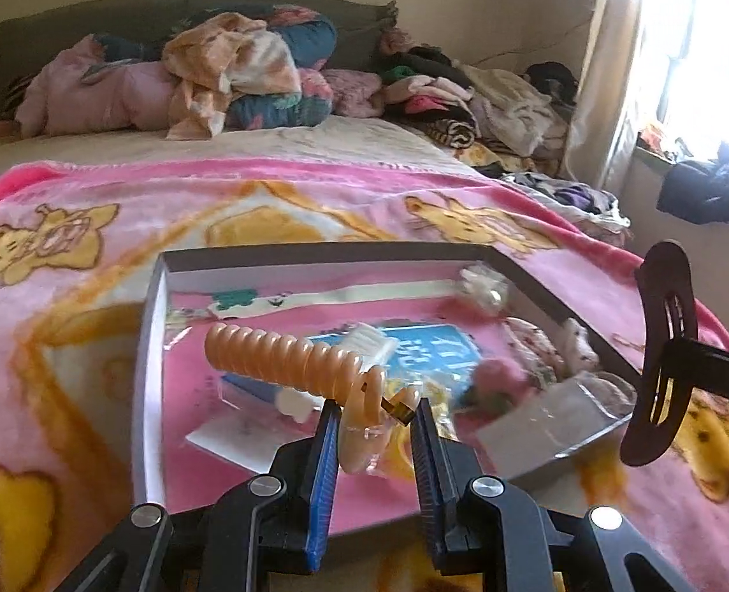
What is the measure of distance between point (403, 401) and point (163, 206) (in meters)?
0.423

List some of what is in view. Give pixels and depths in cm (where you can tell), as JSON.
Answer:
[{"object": "peach spiral hair coil", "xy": [286, 359], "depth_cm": 12.9}, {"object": "pink bear blanket", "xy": [25, 327]}, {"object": "shallow grey box", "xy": [149, 359], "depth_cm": 18.8}, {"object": "blue card", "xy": [420, 353], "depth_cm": 26.5}]

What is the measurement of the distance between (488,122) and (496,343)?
1563 mm

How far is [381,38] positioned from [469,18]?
67.9 centimetres

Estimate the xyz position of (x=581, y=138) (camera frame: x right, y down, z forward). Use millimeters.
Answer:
(1015, -760, 1548)

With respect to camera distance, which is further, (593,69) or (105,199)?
(593,69)

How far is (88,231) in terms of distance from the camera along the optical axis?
351 mm

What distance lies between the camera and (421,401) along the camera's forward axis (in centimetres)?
11.4

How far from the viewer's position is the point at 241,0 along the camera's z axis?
1.461 metres

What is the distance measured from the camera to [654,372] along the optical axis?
13.9cm

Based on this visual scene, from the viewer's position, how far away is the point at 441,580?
13.5 centimetres

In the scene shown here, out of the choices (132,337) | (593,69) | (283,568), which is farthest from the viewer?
(593,69)

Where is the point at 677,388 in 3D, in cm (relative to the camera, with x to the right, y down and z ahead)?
(14.1, 3.9, 13.1)

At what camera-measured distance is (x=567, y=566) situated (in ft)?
0.194

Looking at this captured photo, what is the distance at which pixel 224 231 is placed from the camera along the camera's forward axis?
393 mm

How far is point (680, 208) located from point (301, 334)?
173.8 cm

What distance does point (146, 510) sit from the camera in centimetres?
6.4

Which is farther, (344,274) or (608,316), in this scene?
(608,316)
